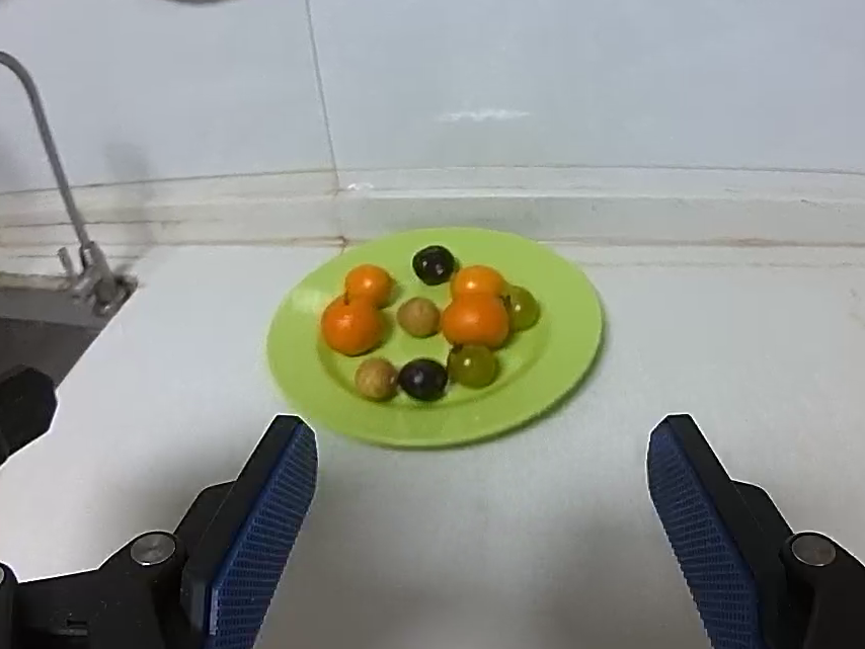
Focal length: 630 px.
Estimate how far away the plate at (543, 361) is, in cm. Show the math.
Actual size ≈ 21.4 cm
Opposite edges: (267, 338), (601, 338)
Size in the image = 601 − 267 = 334 px
Depth = focal length × actual size ÷ size in the image = 630 × 21.4 ÷ 334 = 40.4 cm
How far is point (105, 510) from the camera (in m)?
0.293
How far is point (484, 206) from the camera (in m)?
0.495
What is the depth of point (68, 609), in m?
0.062
